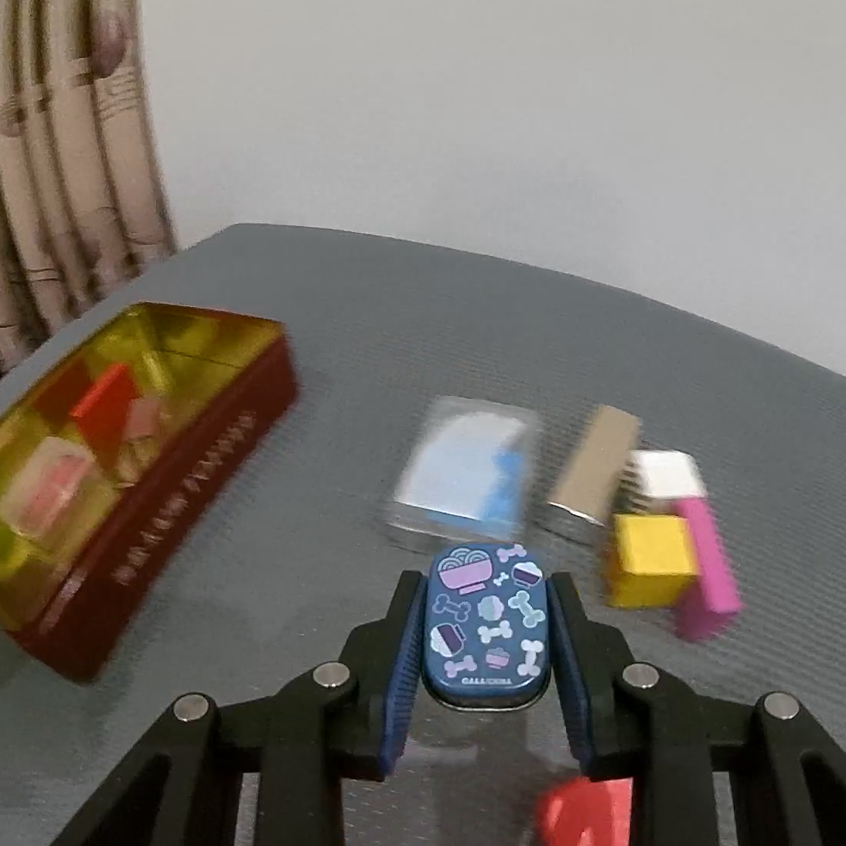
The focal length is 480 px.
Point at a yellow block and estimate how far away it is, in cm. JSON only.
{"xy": [652, 561], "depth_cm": 18.2}
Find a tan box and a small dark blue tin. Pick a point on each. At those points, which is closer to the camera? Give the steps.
Tan box: pixel (594, 471), depth ≈ 22.9 cm
Small dark blue tin: pixel (489, 627), depth ≈ 9.8 cm
Compare the depths: 9.8 < 22.9
Answer: small dark blue tin
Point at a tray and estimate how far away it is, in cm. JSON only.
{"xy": [184, 494], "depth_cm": 20.8}
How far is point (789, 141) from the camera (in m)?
0.24
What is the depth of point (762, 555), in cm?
20.9
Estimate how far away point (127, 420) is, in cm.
27.1
